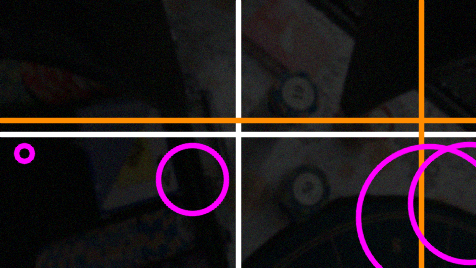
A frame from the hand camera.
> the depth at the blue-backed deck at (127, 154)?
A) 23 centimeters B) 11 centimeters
A
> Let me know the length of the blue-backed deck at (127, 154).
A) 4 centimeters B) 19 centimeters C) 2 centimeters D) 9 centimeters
D
